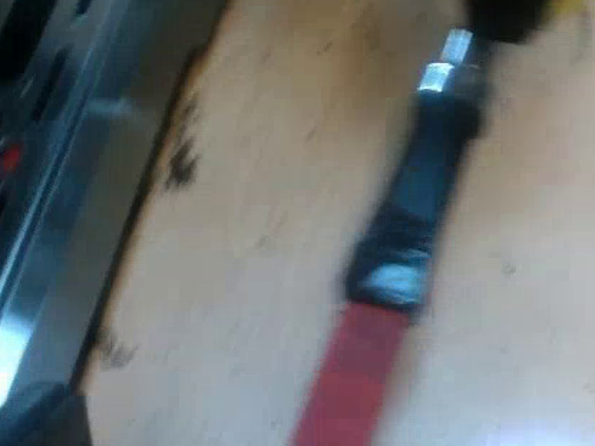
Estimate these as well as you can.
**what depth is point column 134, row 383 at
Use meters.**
0.344m

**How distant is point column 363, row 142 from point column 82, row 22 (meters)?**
0.124m

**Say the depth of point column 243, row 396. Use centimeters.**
33.3cm

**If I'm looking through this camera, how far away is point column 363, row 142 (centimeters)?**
37.3cm

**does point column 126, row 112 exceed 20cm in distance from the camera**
yes

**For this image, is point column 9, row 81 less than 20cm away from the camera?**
no

